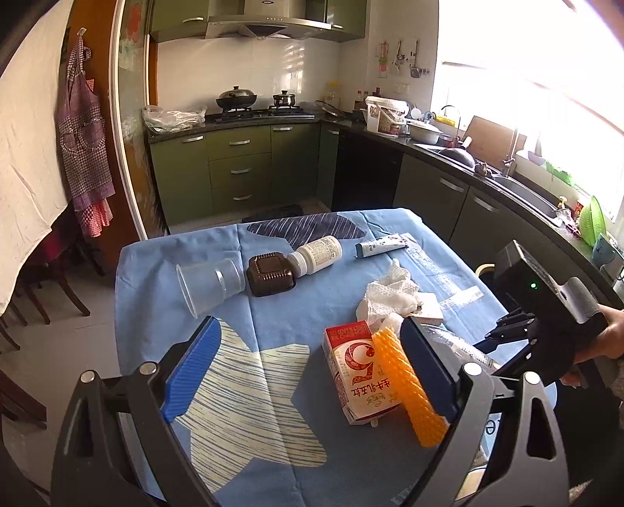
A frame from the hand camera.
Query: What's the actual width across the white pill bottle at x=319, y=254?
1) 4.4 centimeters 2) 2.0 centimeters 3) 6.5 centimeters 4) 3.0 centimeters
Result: 1
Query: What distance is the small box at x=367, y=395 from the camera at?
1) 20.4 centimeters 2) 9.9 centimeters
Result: 1
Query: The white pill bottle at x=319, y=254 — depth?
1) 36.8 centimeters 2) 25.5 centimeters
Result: 1
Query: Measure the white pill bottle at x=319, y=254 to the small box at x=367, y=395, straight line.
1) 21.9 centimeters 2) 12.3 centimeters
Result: 1
